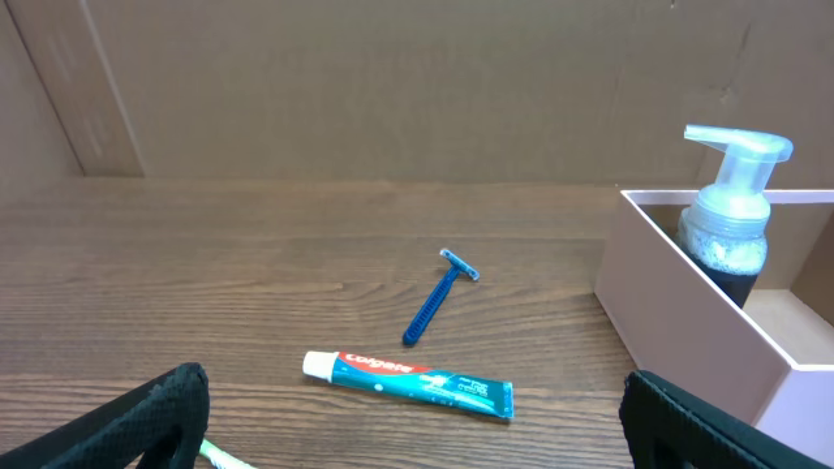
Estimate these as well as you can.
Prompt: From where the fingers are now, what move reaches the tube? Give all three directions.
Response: It needs 1.2 centimetres right, 14.0 centimetres down and 13.6 centimetres forward.

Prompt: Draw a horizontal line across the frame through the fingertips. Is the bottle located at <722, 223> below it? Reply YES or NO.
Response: NO.

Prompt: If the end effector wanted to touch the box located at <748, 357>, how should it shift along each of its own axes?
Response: In the gripper's own frame, the offset from the fingertips to the box located at <748, 357> is 16.1 centimetres right, 7.1 centimetres down and 8.7 centimetres forward.

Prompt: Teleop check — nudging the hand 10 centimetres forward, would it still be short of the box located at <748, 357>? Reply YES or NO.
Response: NO.

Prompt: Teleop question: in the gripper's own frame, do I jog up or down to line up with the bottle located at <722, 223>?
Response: For pointing at the bottle located at <722, 223>, the required vertical shift in the end effector's frame is down.

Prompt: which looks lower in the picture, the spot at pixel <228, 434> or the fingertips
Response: In the picture, the spot at pixel <228, 434> appears lower than the fingertips.

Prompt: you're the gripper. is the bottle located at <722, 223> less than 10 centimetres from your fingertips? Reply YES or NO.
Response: NO.

